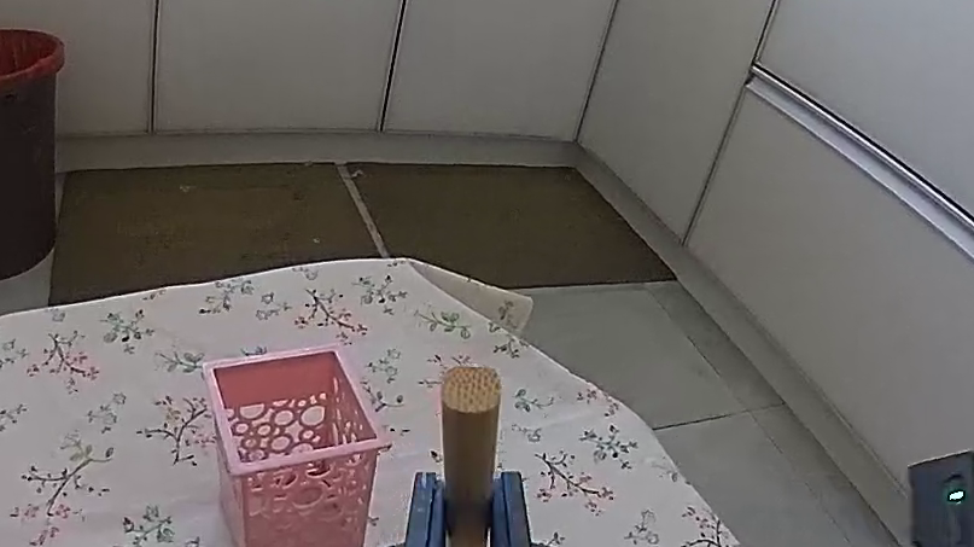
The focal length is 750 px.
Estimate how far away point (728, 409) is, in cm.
101.6
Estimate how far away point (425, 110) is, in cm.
131.2
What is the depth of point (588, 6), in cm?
127.5
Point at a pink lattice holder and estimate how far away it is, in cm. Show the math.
Location: (322, 476)
Edge pixels: (221, 473), (379, 452)
Apparent span = √((379 - 221)² + (473 - 452)²) = 159 px
Real span ≈ 7.5 cm
Distance = focal length × real span / apparent span = 750 × 7.5 / 159 = 35.4 cm
